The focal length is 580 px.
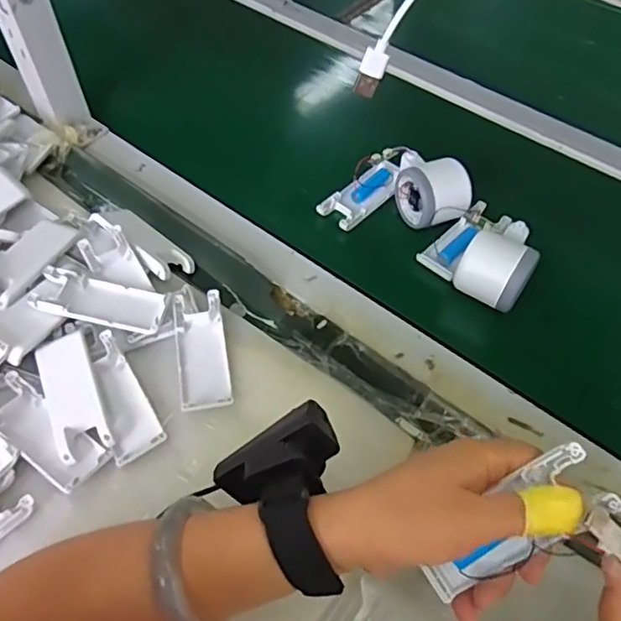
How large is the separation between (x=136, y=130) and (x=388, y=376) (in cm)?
42.7

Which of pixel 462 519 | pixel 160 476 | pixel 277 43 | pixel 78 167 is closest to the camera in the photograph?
pixel 462 519

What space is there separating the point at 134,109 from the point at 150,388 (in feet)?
1.237

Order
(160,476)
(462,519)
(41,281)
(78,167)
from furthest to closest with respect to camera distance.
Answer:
(78,167) → (41,281) → (160,476) → (462,519)

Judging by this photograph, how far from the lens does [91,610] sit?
11.16 inches

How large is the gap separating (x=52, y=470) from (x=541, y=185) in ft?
2.347

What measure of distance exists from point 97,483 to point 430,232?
36.1 centimetres

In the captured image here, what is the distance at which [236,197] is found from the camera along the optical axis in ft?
2.532

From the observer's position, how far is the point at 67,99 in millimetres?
601

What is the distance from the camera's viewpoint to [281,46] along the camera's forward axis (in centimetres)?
77.0

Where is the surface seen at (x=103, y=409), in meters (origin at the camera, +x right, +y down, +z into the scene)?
(-0.154, 0.074, 0.428)

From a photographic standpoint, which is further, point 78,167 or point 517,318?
point 78,167

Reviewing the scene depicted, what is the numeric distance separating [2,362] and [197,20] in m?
0.492

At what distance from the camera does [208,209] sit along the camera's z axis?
57.7 cm

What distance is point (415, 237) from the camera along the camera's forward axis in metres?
0.549

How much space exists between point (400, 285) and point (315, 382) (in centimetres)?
14.4

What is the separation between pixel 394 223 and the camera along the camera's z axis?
0.561m

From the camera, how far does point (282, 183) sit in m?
0.799

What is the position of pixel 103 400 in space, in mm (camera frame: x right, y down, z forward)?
(-155, 68, 432)

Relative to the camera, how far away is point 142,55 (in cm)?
67.1

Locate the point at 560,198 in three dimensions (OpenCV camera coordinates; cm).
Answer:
(35.3, -15.9, 81.5)

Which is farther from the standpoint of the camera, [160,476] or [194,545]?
[160,476]

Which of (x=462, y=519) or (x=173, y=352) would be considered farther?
(x=173, y=352)
